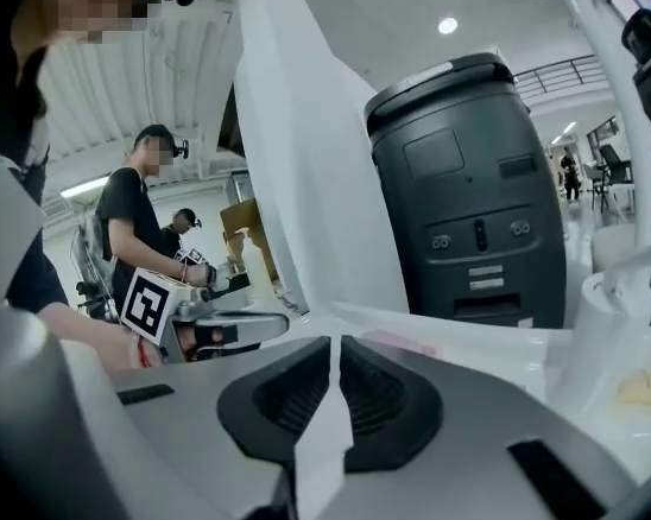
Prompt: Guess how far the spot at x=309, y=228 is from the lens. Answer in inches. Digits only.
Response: 16.8

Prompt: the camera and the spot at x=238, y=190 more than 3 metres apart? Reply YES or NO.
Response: NO.

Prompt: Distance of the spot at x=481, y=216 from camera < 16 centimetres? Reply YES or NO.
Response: NO.

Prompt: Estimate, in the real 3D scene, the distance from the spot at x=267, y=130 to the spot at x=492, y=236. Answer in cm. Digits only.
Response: 71.7

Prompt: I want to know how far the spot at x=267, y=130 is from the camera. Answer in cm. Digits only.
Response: 45.5

